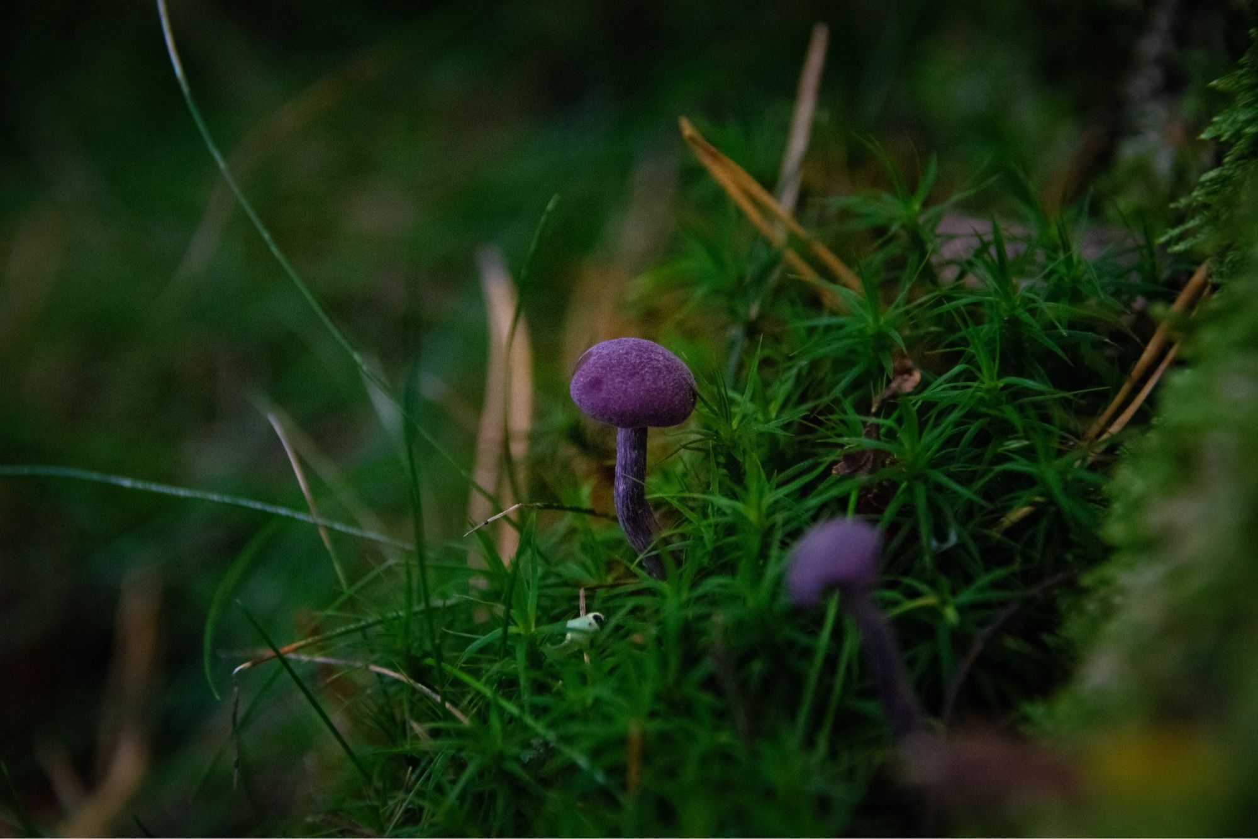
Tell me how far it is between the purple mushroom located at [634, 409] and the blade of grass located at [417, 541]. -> 0.038 m
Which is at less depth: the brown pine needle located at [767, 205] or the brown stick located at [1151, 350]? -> The brown stick
